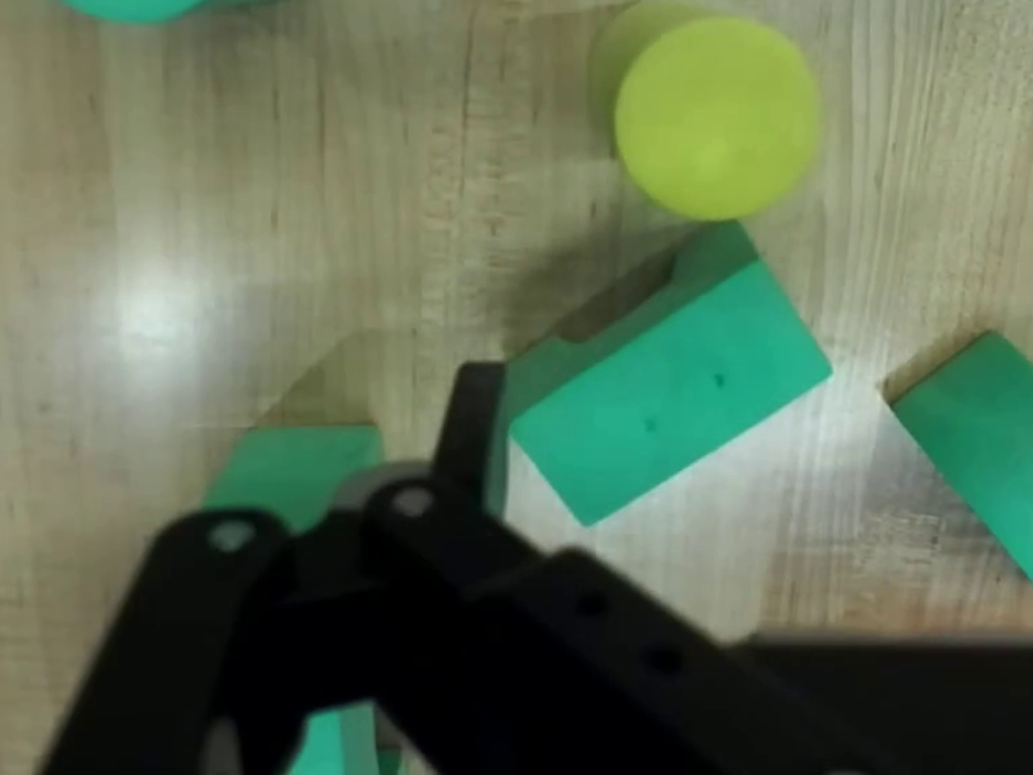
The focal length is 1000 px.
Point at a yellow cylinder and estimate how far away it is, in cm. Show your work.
Position in the image: (718, 117)
Endpoints: (675, 210), (727, 16)
Apparent span = √((727 - 675)² + (210 - 16)²) = 201 px
True span ≈ 3.6 cm
Depth = focal length · true span / apparent span = 1000 · 3.6 / 201 = 17.9 cm
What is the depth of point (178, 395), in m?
0.278
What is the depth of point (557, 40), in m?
0.252
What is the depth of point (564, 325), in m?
0.276
